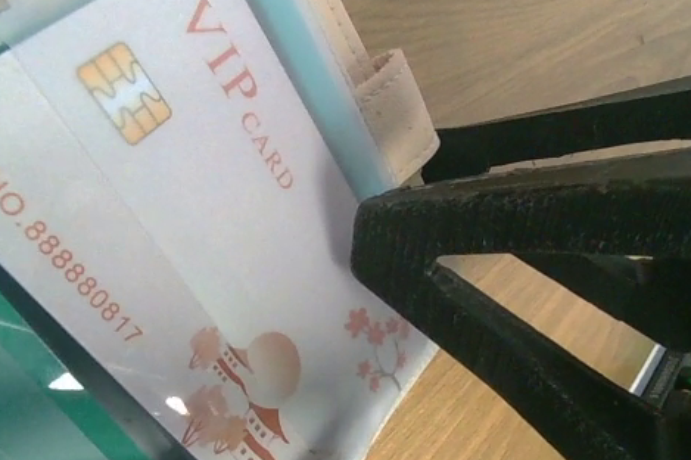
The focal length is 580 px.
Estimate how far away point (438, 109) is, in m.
0.146
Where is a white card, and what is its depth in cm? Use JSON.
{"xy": [137, 161], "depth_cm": 8.0}
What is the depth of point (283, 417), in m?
0.100
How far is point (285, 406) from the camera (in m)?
0.100
